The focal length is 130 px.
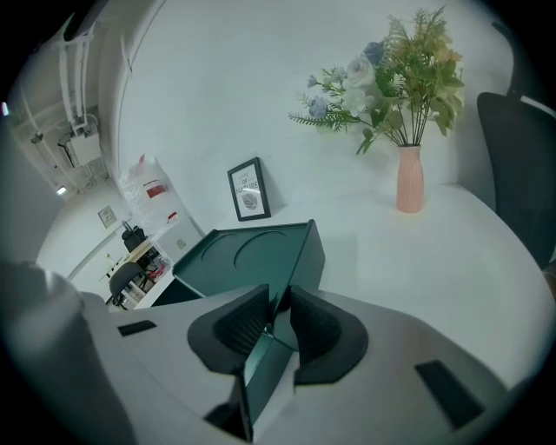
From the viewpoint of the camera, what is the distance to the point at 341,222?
0.273m

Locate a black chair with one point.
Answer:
(518, 164)

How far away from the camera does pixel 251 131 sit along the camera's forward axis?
36.9cm

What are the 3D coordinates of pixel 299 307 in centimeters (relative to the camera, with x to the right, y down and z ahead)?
(1.5, 6.2, 8.4)

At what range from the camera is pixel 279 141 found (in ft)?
1.172

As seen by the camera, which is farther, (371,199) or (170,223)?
(170,223)

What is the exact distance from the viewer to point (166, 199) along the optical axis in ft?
2.401

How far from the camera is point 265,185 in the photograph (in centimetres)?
45.9

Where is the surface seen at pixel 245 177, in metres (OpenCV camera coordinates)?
(-0.119, -0.152, 0.448)

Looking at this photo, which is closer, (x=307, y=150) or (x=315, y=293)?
(x=315, y=293)

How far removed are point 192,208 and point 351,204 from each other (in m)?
0.875

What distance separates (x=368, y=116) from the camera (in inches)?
5.78

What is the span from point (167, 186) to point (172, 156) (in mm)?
256

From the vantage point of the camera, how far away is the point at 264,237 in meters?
0.201

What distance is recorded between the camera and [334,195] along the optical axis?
1.249 ft

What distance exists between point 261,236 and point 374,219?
0.758 feet

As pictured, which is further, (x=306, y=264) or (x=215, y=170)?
(x=215, y=170)
